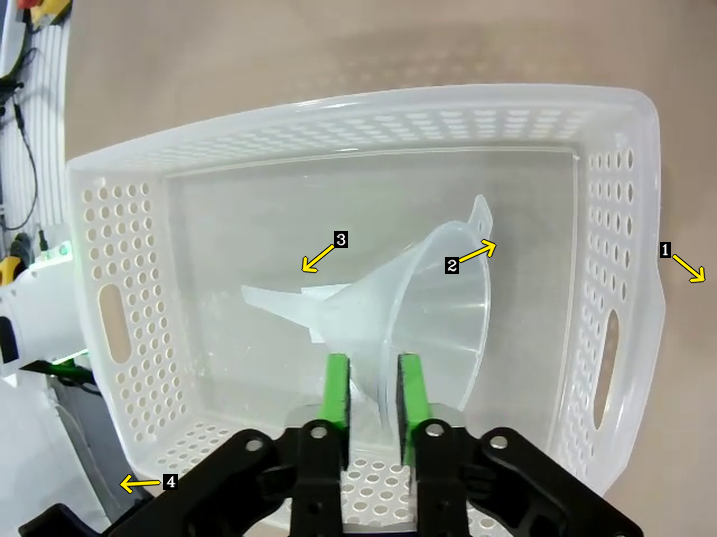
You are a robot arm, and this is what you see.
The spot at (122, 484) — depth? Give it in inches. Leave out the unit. 80.5
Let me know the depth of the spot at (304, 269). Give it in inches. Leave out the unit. 9.4
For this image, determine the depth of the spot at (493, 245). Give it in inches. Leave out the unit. 7.9
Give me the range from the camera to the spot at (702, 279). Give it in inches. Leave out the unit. 6.5
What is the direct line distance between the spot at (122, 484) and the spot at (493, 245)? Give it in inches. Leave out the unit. 110.7
